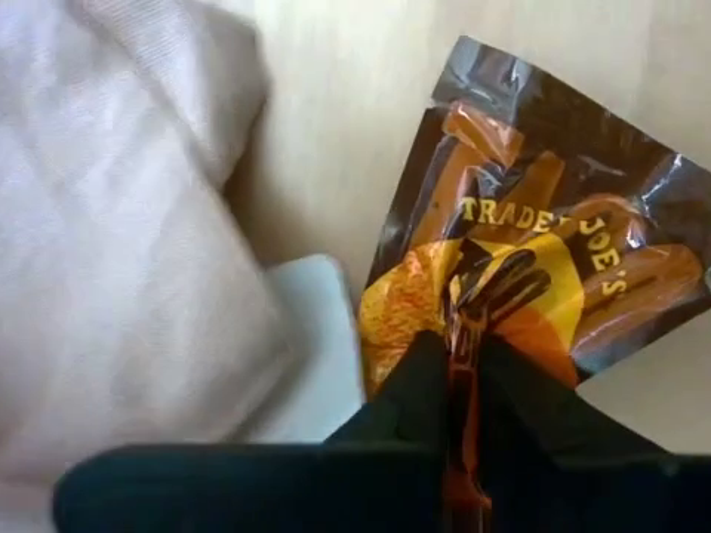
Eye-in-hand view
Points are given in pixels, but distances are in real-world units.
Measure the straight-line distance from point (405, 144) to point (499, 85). 2.3 centimetres
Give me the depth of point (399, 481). 3.4 centimetres
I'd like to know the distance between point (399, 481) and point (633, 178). 8.7 centimetres
